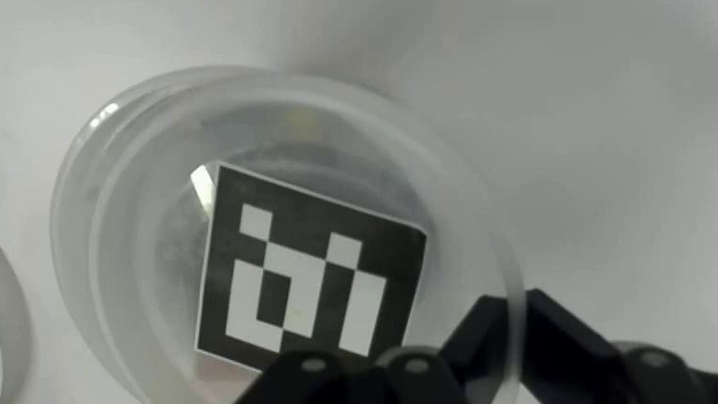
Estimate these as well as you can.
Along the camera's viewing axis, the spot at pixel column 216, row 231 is 18 centimeters out.
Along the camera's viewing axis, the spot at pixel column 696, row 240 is 23 centimeters out.
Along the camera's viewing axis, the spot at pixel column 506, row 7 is 22 centimeters out.
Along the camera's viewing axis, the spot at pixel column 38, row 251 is 30 centimeters out.
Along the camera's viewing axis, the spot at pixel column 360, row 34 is 24 centimeters out.
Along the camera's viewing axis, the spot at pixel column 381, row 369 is 12 centimeters out.
